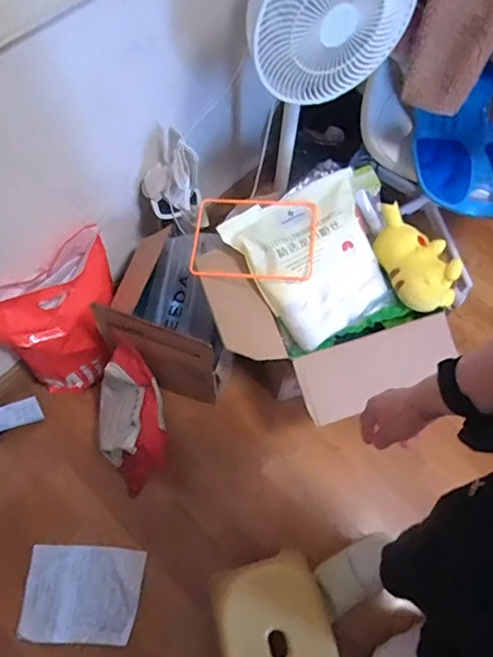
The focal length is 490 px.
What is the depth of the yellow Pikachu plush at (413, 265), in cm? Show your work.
Edge pixels: (381, 204), (449, 308)
True span ≈ 26.7 cm
Span in the image = sqrt((449 - 381)^2 + (308 - 204)^2) = 124 px
Depth = focal length * true span / span in the image = 490 * 26.7 / 124 = 105.5 cm
